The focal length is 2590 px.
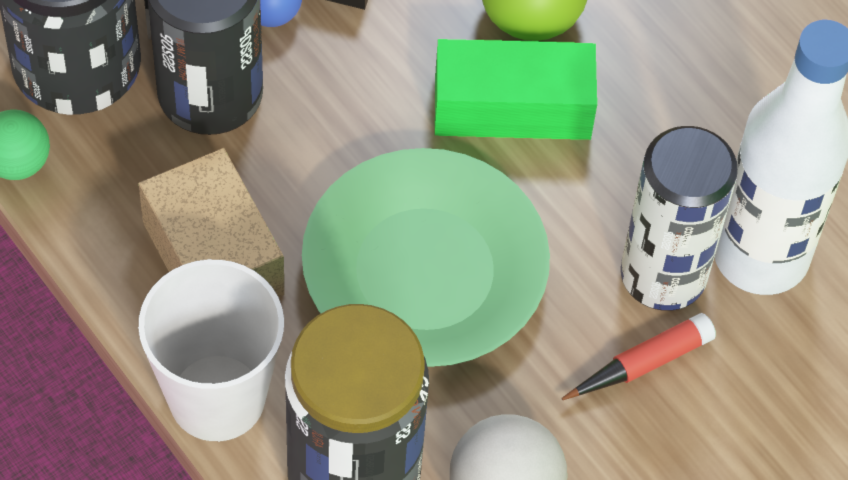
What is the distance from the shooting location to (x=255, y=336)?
1.491 metres

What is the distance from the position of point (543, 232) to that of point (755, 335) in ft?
0.462

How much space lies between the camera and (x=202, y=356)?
1523 mm

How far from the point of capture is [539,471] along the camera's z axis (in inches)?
56.51

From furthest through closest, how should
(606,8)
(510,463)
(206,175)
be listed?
(606,8)
(206,175)
(510,463)

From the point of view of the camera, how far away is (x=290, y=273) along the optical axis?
5.114 ft

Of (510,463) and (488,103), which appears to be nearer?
(510,463)

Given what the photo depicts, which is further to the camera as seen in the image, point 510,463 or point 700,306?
point 700,306

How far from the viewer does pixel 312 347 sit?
137.3 cm

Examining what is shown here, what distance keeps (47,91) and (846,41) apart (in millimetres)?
498

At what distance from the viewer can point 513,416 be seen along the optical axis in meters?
1.458

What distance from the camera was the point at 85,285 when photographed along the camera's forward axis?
5.084ft

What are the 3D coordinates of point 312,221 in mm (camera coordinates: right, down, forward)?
(-67, -11, 1552)

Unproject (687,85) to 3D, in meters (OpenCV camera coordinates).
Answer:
(0.166, -0.097, 1.634)

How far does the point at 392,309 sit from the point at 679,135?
0.210 meters

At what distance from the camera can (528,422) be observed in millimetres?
1453

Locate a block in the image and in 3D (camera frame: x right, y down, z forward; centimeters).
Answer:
(515,89), at (5.6, -9.2, 157.9)

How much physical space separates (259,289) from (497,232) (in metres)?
0.182

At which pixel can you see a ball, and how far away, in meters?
[21, 144], 1.550 meters
